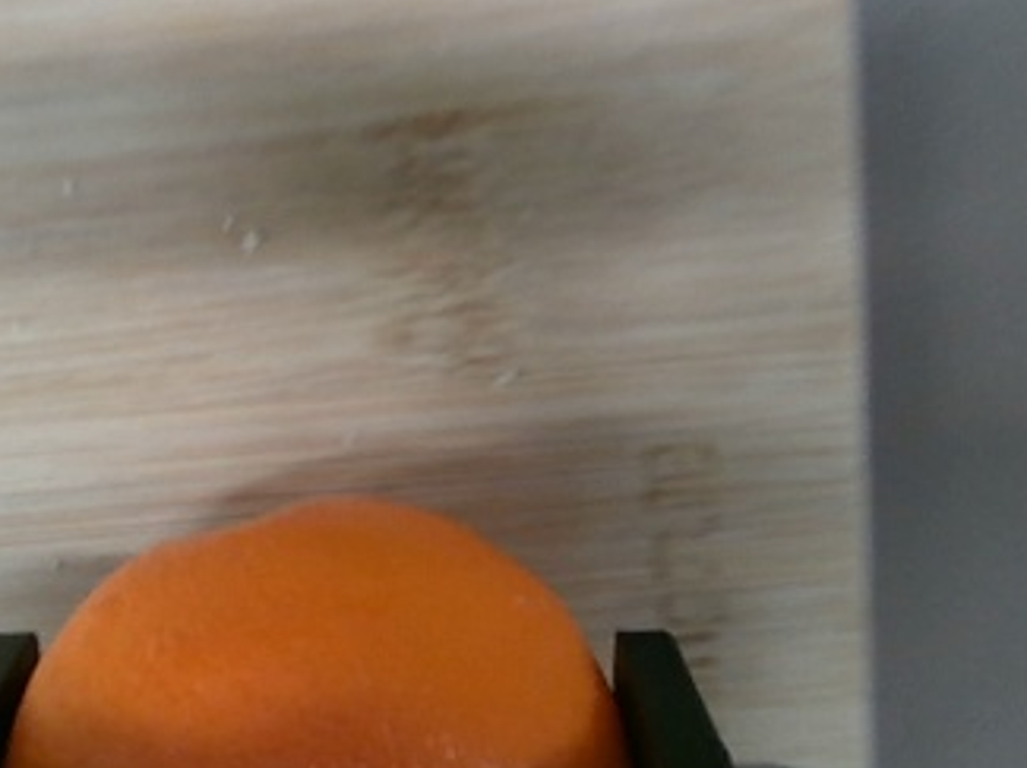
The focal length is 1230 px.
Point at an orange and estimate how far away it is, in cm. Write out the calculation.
Position in the image: (323, 731)
Edges: (17, 730), (620, 730)
Span in pixels = 620 − 17 = 603 px
Actual span ≈ 6.6 cm
Distance from the camera = focal length × actual span ÷ span in pixels = 1230 × 6.6 ÷ 603 = 13.5 cm
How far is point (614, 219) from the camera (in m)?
0.165
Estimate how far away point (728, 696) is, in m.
0.183
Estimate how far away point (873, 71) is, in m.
0.171
